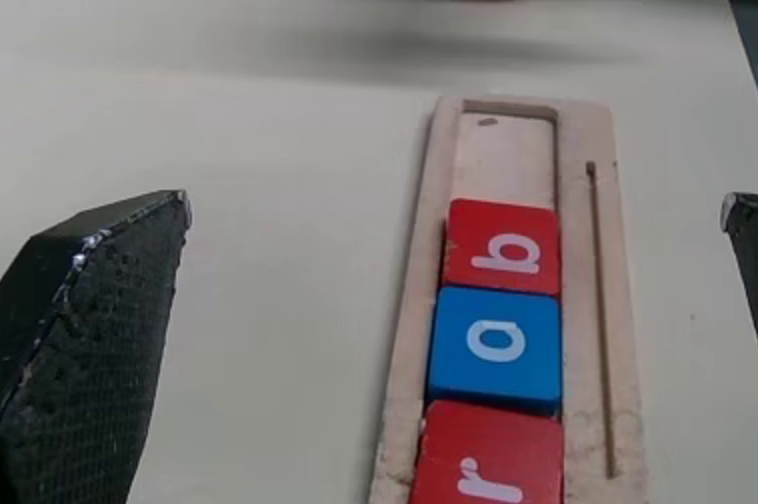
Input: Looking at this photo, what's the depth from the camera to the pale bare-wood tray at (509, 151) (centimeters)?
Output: 26.6 centimeters
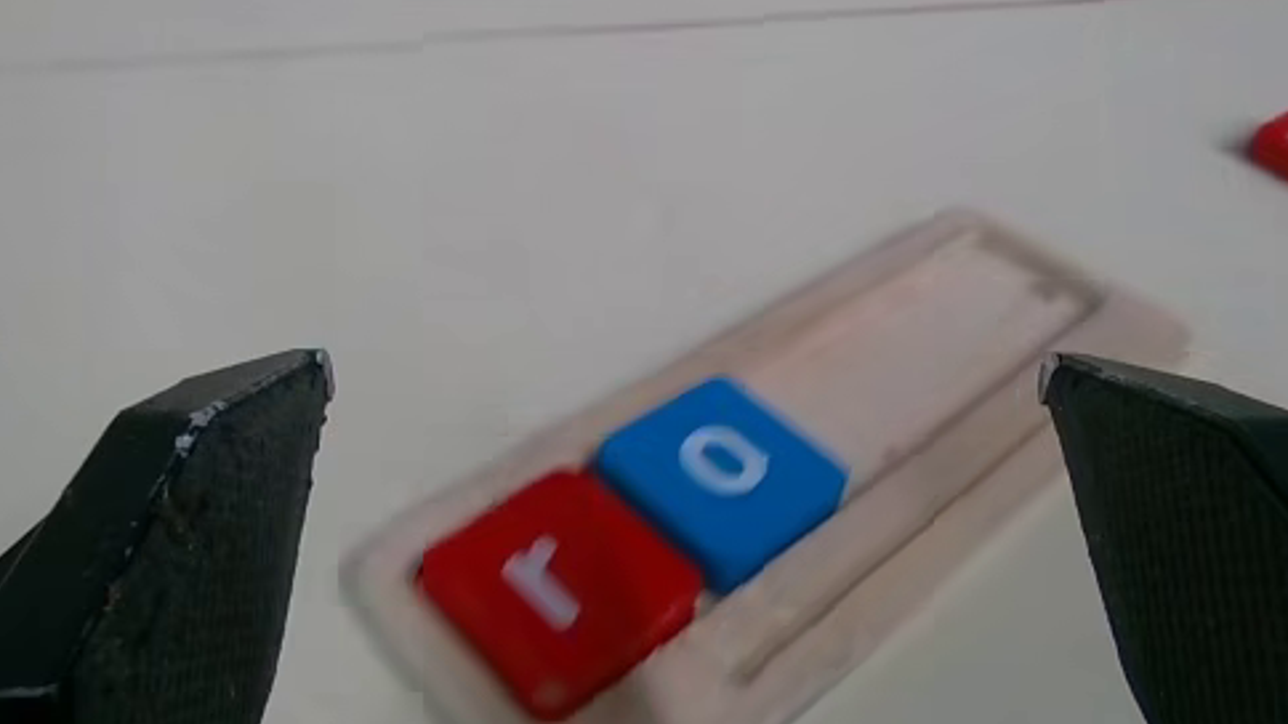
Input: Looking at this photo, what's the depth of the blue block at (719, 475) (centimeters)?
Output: 16.5 centimeters
